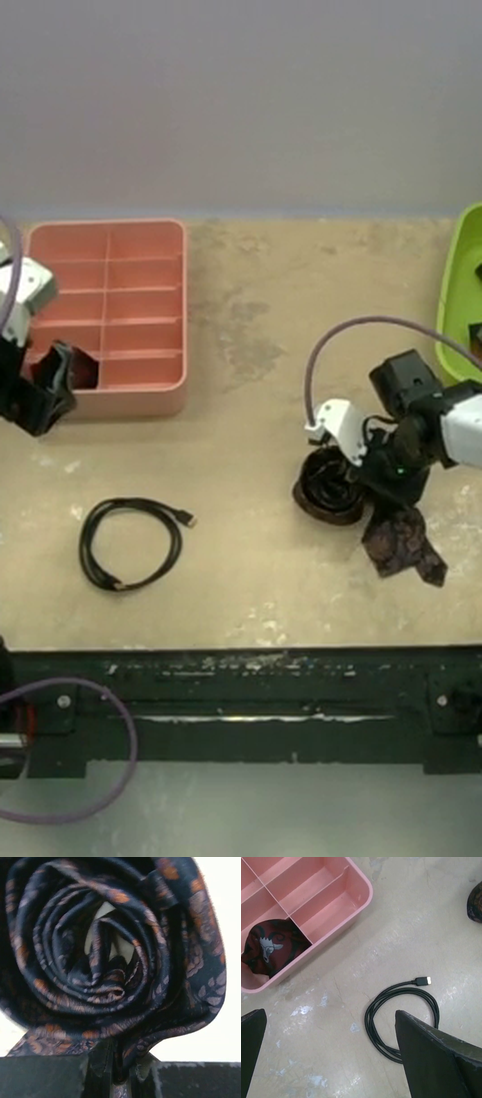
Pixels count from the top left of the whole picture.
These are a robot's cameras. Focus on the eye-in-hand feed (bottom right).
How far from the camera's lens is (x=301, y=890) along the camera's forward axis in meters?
0.376

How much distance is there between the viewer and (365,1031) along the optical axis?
0.378 meters

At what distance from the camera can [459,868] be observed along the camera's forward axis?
41.5cm

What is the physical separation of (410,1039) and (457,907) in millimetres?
362

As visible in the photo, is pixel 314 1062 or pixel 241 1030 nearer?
pixel 241 1030

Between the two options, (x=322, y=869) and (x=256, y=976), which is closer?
(x=256, y=976)

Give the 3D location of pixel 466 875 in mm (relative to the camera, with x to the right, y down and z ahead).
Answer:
(190, -186, 415)

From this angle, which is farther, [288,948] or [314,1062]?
[314,1062]

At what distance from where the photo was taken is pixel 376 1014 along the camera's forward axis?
0.382 meters

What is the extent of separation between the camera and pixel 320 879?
1.251ft

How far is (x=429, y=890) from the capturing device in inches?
15.98

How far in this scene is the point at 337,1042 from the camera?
1.218 feet

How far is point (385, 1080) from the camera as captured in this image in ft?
1.237

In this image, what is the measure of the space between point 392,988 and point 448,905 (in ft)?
0.600

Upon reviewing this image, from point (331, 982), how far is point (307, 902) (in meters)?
0.137

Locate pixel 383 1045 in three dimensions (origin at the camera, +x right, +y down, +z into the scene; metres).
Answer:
(0.037, 0.115, 0.372)

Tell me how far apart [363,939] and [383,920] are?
5.0cm
